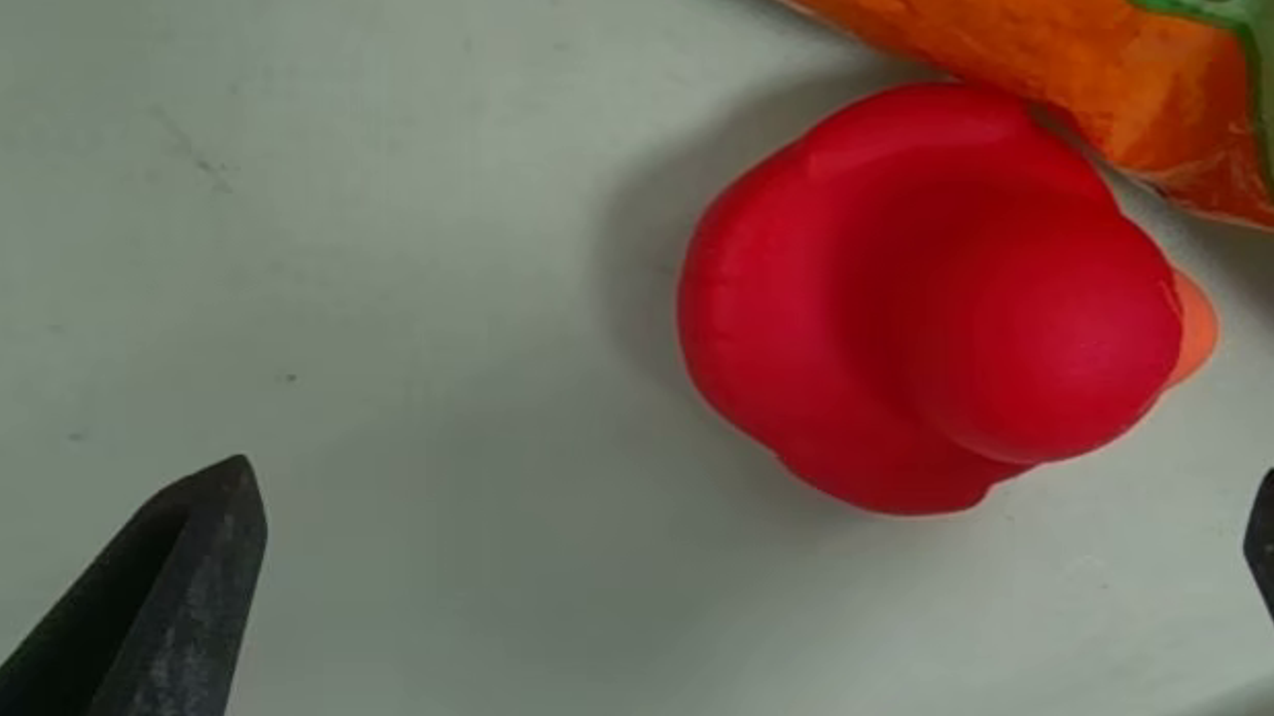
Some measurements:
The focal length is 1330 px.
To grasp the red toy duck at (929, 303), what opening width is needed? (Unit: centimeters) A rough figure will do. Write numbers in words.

Four centimetres.

